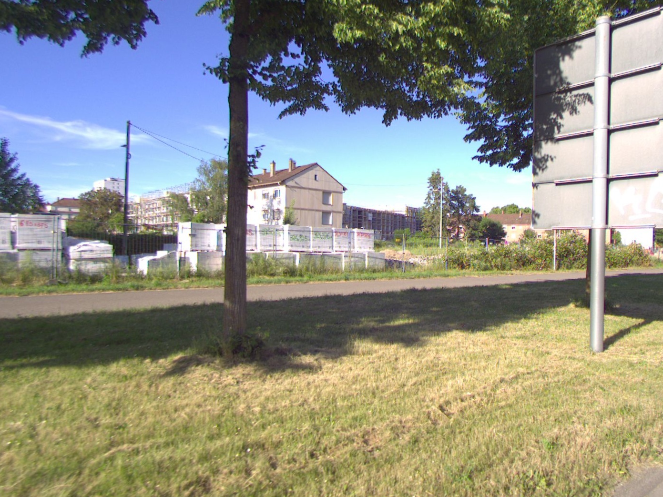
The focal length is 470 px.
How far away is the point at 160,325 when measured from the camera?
8.43m

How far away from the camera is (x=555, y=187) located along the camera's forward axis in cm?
760

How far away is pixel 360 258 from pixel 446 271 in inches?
172

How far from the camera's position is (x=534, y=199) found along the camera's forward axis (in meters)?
7.80

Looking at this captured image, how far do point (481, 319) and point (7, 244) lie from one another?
14198 mm

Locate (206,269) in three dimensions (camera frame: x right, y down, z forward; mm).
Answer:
(-4307, 715, 16937)

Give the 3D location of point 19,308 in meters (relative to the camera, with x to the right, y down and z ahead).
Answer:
(-6.52, 1.21, 10.60)

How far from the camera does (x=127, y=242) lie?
3200 cm

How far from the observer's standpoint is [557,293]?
14947 millimetres

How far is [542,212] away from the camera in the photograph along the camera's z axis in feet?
25.6

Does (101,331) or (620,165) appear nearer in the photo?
(620,165)

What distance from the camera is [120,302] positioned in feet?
38.3

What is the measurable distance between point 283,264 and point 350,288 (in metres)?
3.73

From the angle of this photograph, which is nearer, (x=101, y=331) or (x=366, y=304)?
(x=101, y=331)

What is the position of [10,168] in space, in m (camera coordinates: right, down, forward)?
(-17.57, -4.23, 27.77)

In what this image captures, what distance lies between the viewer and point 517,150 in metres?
13.0

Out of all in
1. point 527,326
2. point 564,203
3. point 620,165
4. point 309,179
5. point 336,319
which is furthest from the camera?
point 309,179

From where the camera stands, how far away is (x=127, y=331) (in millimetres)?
7684

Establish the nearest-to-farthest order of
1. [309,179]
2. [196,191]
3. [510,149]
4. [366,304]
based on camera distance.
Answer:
[366,304] < [510,149] < [196,191] < [309,179]

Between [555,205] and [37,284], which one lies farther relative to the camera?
[37,284]

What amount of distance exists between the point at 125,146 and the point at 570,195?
1124 inches

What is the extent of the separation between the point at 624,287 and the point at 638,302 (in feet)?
15.3

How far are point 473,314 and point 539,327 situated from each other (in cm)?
209
